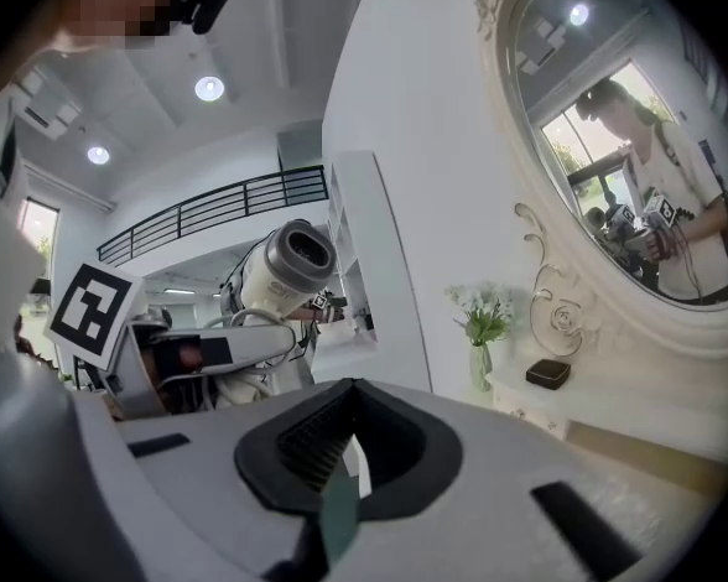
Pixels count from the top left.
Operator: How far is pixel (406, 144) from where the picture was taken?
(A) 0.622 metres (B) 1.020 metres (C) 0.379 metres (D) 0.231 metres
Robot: (A) 0.622 metres
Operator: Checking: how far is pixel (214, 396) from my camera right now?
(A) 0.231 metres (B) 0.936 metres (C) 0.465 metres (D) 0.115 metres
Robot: (D) 0.115 metres
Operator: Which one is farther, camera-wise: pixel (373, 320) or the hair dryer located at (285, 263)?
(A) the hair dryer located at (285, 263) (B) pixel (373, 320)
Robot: (B) pixel (373, 320)
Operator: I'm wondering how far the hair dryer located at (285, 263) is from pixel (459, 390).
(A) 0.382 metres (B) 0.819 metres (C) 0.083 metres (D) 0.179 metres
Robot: (B) 0.819 metres
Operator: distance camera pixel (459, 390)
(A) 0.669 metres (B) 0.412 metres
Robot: (A) 0.669 metres
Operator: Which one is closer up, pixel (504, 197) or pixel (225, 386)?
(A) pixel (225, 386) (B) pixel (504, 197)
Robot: (A) pixel (225, 386)
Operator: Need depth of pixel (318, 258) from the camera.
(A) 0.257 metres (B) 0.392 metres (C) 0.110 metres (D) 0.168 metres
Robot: (D) 0.168 metres
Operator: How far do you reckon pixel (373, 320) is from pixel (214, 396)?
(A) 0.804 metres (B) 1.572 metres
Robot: (A) 0.804 metres
